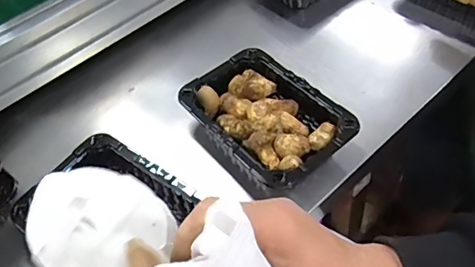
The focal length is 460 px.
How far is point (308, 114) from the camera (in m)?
0.512
